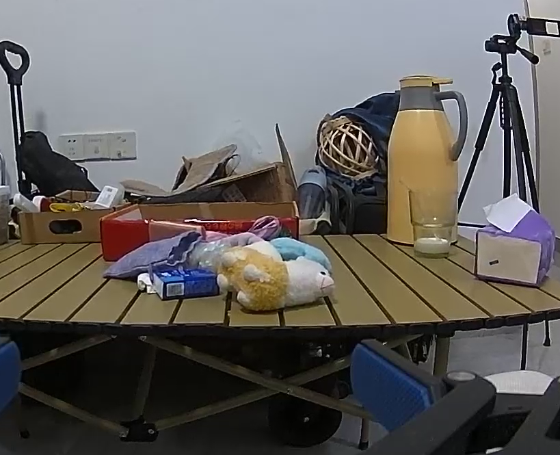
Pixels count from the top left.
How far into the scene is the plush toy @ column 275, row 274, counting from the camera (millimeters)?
569
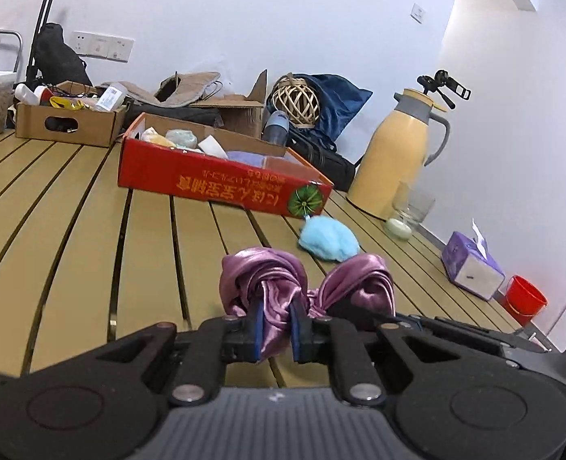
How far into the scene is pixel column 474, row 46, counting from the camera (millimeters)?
1599
